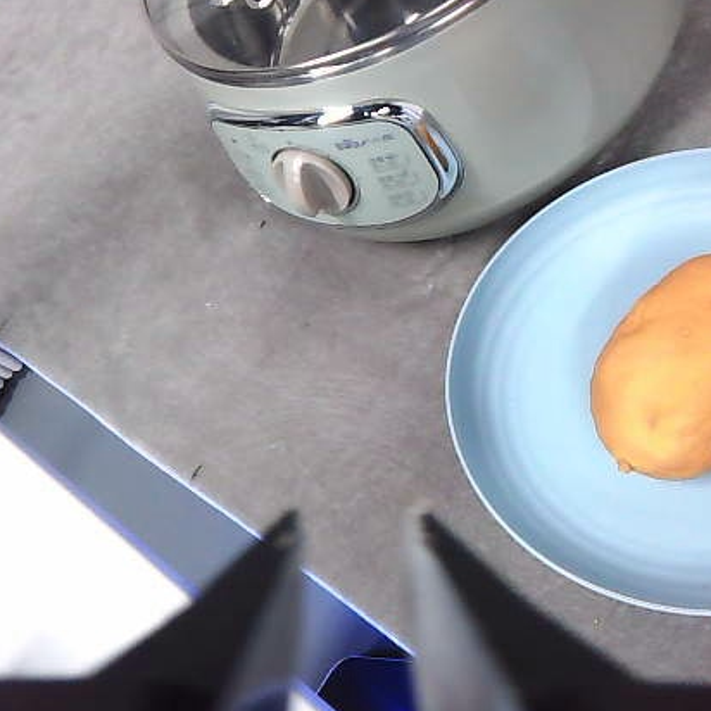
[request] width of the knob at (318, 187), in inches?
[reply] approx. 1.5 inches
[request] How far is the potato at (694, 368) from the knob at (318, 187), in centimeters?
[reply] approx. 17.5 centimeters
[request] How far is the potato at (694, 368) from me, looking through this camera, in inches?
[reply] approx. 10.7 inches
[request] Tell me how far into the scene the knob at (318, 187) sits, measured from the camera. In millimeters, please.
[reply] approx. 348 millimeters
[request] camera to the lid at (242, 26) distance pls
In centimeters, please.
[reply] approx. 38.4 centimeters
